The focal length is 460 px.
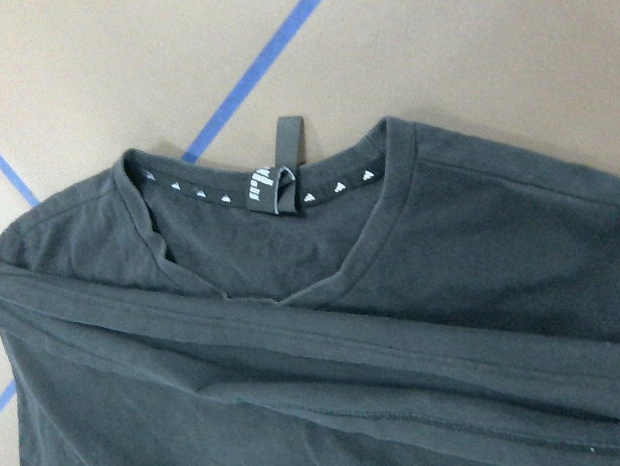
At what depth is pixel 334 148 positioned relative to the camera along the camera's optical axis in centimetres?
27.5

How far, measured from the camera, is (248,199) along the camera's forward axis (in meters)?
0.292

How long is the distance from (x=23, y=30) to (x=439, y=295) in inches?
13.65

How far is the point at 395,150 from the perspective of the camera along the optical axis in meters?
0.255

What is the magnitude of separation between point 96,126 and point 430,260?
0.249m

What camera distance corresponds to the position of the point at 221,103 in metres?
0.294

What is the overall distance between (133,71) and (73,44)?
0.177 feet

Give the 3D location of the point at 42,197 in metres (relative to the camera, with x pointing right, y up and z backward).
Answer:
(-0.211, 0.028, -0.365)

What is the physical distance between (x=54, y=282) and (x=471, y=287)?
303mm

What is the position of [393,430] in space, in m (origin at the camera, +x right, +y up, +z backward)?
(0.052, -0.122, -0.289)

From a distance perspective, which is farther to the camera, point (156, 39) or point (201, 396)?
point (201, 396)

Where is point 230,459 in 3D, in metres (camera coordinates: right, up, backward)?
(-0.057, -0.163, -0.335)

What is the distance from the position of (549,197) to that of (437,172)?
0.057 m

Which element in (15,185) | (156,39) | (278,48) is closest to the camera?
(278,48)

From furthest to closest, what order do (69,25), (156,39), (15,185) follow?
(15,185) → (69,25) → (156,39)

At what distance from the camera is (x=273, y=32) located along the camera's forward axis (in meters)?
0.273

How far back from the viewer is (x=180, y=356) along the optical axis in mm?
335

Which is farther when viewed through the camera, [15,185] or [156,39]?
[15,185]

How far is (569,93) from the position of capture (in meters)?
0.229

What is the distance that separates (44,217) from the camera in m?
0.363

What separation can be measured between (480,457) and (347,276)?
0.132 meters

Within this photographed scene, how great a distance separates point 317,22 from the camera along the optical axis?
0.867 ft

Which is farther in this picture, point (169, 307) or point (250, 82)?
point (169, 307)
